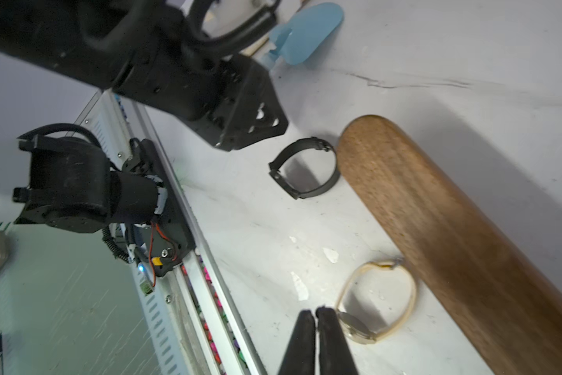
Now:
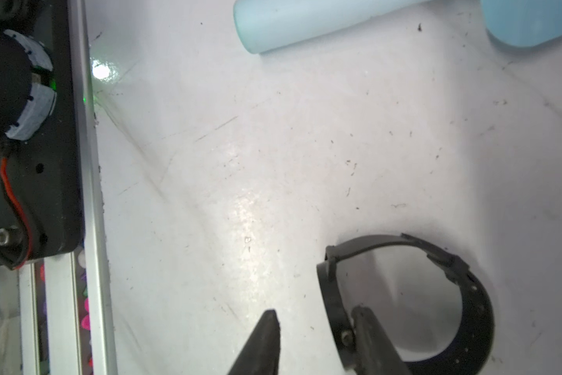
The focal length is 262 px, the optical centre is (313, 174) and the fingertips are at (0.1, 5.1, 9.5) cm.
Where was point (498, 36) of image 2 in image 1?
[293, 62]
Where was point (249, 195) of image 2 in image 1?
[246, 178]
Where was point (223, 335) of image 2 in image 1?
[265, 239]
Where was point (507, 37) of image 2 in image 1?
[297, 61]
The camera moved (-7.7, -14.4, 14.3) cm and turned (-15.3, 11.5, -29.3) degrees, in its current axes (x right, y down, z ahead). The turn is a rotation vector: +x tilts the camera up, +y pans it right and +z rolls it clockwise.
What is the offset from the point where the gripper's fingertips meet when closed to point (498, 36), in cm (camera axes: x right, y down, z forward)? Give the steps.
In image 1: (293, 62)
Lens distortion: small
Corrected for the turn = (293, 62) rotated by (15.3, -11.5, 29.3) degrees = (322, -42)
Shift in x = 322 - 498 = -176 px
Pixels from centre = 322 - 313 = 9 px
Depth = (focal length · move right - pixels from centre · move ahead) / shift = (262 · (-7.7) - 9 · 14.3) / (-176) = (-2017.4 - 128.7) / (-176) = -2146.1 / (-176) = 12.2 cm
Right of the camera ≈ 8.6 cm
Down from the camera ≈ -6.0 cm
From the fingertips = (right, down, depth) - fingertips = (8.6, -6.0, 12.2) - (0.1, 5.1, 9.5) = (8.5, -11.1, 2.7) cm
Between the fingers? no
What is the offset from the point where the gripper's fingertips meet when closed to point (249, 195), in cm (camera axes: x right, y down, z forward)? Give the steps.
In image 1: (246, 178)
Lens distortion: small
Corrected for the turn = (246, 178) rotated by (15.3, -11.5, 29.3) degrees = (210, 54)
Shift in y = 54 - 195 = -141 px
Pixels from centre = 54 - 174 = -120 px
Depth = (focal length · move down - pixels from centre · move ahead) / shift = (262 · (-14.4) - (-120) · 14.3) / (-141) = (-3772.8 - (-1716)) / (-141) = -2056.8 / (-141) = 14.6 cm
Right of the camera = (x - centre x) · depth / focal length = (249 - 313) · 14.6 / 262 = -3.6 cm
Down from the camera = (y - centre y) · depth / focal length = (195 - 174) · 14.6 / 262 = 1.2 cm
From the fingertips = (right, down, depth) - fingertips = (-3.6, 1.2, 14.6) - (0.1, 5.1, 9.5) = (-3.7, -3.9, 5.1) cm
Between the fingers? no
